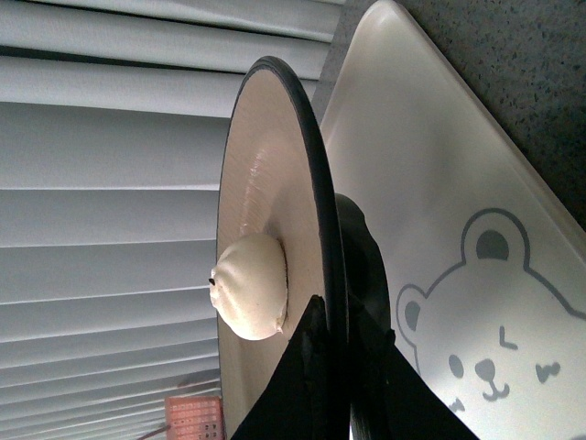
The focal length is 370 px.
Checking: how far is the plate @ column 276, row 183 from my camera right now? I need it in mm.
The depth is 187 mm.
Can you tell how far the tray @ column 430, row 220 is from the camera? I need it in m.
The camera is 0.180 m from the tray @ column 430, row 220.
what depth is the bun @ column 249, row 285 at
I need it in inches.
That's 6.8 in.
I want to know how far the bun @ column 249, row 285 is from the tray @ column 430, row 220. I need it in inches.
They're about 3.7 in apart.
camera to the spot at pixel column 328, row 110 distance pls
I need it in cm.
Depth: 28.4 cm.
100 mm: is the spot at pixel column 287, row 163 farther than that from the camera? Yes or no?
yes
